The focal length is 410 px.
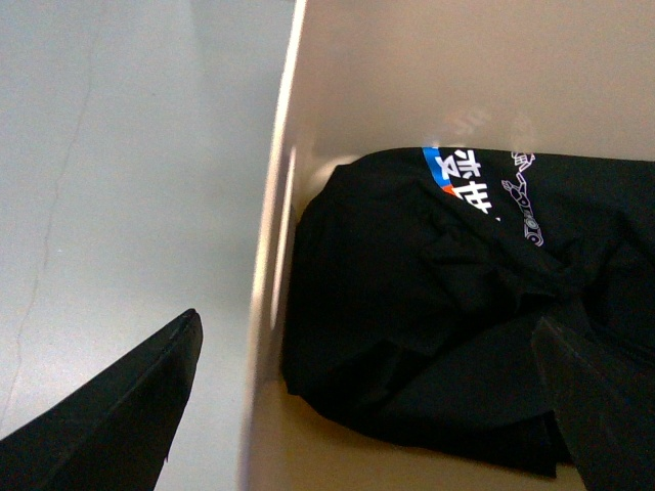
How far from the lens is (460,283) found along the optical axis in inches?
11.51

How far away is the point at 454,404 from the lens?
0.259 metres

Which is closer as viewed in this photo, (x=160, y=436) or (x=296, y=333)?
(x=160, y=436)

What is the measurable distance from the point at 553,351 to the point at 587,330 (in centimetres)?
21.7

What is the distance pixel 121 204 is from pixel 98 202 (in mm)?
19

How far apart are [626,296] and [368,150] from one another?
0.226m

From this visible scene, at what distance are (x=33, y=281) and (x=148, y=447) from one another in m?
0.319

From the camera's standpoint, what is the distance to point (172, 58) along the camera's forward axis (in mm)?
372

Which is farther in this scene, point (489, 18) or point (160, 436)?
point (489, 18)

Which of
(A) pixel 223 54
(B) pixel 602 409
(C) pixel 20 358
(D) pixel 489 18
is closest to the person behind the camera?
(B) pixel 602 409

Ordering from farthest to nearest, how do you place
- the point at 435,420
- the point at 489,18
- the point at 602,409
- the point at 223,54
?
the point at 223,54, the point at 435,420, the point at 489,18, the point at 602,409

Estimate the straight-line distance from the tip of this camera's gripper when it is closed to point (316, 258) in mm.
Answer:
175

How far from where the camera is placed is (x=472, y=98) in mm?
252

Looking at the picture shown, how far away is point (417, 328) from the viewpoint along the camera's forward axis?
288mm

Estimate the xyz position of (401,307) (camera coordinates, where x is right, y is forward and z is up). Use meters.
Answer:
(0.053, 0.288, -0.039)

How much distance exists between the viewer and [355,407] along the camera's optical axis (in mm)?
268

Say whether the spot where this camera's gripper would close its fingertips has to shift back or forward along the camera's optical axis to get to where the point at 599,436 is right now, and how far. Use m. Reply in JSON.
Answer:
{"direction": "back", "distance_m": 0.023}

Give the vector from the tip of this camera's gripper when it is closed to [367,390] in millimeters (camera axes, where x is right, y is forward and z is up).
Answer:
(17, 167, -73)

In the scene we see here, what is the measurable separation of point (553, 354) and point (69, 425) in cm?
9.6

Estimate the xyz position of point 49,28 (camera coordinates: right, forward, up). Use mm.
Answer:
(-249, 366, 202)

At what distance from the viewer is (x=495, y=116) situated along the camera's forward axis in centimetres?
27.0

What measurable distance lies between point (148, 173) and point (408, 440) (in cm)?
29.3

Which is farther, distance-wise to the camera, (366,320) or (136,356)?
(366,320)

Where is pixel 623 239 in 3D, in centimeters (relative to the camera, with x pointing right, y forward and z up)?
(22.8, 31.0, 0.9)

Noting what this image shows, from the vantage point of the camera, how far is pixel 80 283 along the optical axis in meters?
0.329

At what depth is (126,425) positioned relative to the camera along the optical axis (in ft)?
0.229

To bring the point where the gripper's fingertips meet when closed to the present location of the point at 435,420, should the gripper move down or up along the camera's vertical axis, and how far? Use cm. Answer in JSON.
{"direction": "down", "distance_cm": 8.9}
